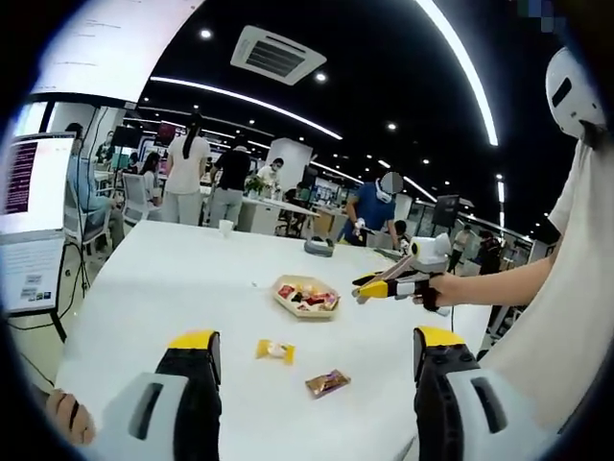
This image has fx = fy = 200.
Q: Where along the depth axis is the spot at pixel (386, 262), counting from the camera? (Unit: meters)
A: Somewhere near 1.374m.
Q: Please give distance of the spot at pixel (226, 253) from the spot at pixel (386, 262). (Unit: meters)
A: Estimated: 1.068m.
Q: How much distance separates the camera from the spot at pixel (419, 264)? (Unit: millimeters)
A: It's about 342mm away.
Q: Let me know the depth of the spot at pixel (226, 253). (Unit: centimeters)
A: About 75.6cm.
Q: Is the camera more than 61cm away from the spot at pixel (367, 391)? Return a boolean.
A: false
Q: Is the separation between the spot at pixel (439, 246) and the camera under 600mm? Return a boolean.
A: true
